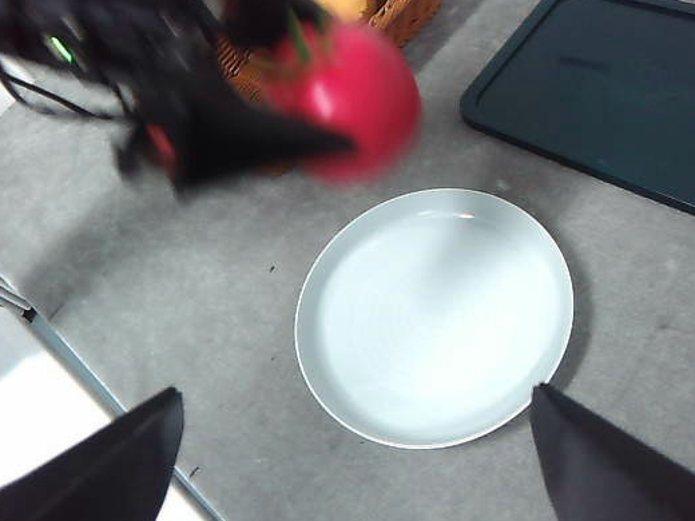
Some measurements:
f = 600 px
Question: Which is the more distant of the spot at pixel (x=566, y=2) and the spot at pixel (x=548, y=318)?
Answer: Of the spot at pixel (x=566, y=2) and the spot at pixel (x=548, y=318), the one farther from the camera is the spot at pixel (x=566, y=2).

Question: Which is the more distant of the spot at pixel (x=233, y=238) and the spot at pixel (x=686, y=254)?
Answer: Of the spot at pixel (x=233, y=238) and the spot at pixel (x=686, y=254), the one farther from the camera is the spot at pixel (x=233, y=238).

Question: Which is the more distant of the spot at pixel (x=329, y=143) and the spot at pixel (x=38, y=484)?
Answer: Of the spot at pixel (x=329, y=143) and the spot at pixel (x=38, y=484), the one farther from the camera is the spot at pixel (x=329, y=143).

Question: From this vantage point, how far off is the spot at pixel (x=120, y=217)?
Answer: Looking through the camera, the spot at pixel (x=120, y=217) is about 574 mm away.

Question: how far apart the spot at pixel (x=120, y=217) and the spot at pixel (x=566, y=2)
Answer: The spot at pixel (x=120, y=217) and the spot at pixel (x=566, y=2) are 438 mm apart.

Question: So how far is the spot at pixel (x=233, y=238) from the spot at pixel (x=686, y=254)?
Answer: The direct distance between the spot at pixel (x=233, y=238) and the spot at pixel (x=686, y=254) works out to 335 mm.

